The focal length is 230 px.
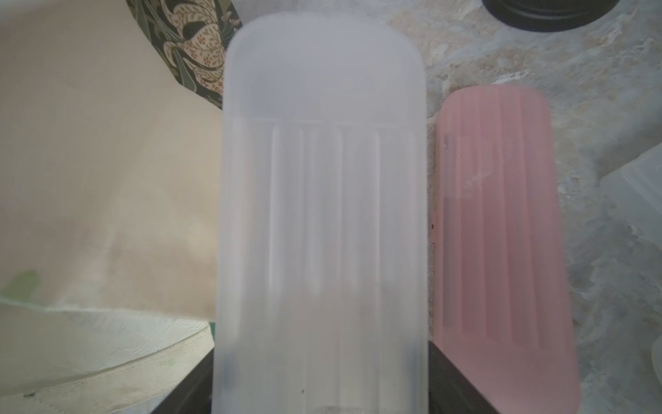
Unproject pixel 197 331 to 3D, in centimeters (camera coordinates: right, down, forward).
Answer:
(-11.0, 9.5, 20.3)

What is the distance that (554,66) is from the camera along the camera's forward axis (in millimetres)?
204

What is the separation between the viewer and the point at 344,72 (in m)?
0.07

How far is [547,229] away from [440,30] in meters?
0.20

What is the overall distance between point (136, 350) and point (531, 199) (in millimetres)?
345

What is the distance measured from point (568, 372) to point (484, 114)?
7.02 inches

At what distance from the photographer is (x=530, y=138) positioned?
0.18 m

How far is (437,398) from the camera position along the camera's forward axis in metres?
0.07

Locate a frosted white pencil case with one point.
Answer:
[322,214]

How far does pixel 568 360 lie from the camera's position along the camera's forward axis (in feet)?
0.49

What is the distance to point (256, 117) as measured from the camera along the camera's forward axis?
0.07 meters

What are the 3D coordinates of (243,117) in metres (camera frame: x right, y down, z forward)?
(-0.023, -0.026, 0.066)

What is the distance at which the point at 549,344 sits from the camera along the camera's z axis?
153 mm

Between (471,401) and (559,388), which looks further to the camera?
(559,388)

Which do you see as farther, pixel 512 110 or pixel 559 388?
pixel 512 110

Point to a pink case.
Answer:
(502, 233)

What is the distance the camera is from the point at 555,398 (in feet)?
0.48

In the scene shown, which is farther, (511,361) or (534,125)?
(534,125)
